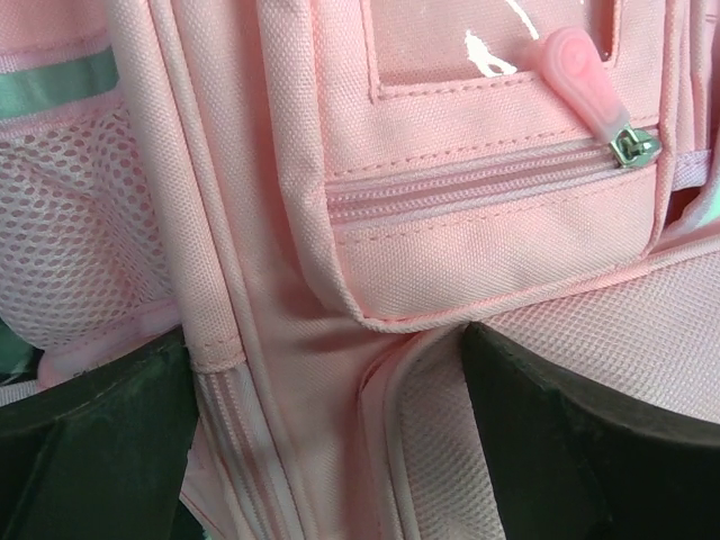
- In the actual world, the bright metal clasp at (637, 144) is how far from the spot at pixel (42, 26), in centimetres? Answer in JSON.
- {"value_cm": 15.8}
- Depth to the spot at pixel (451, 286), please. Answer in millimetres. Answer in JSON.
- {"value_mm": 128}
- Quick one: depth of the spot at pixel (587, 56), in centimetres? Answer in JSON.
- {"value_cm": 12.9}
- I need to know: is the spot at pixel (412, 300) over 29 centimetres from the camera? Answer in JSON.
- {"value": false}
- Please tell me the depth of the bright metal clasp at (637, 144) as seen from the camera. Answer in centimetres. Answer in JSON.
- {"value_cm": 14.2}
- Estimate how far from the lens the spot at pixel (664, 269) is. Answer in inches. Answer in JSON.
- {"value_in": 6.2}
